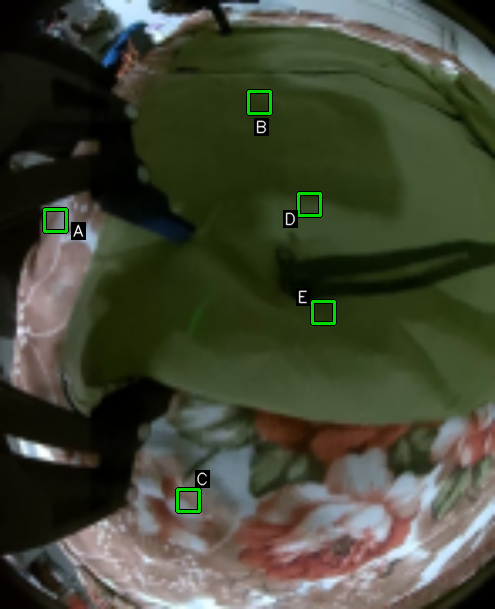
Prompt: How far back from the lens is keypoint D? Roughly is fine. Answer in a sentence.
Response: From the look of it, keypoint D is 120mm from the camera.

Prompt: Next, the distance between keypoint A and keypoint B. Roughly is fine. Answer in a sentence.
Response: The straight-line distance between keypoint A and keypoint B is 194mm.

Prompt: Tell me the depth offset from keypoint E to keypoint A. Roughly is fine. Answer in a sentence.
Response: The distance from the camera to keypoint A exceeds that to keypoint E by 39mm.

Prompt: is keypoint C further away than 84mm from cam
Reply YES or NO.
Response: YES

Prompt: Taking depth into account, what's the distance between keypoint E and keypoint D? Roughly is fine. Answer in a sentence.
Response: The distance separating keypoint E and keypoint D is roughly 61mm.

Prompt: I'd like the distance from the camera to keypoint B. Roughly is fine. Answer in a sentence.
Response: Relative to the camera, keypoint B sits at a depth of 117mm.

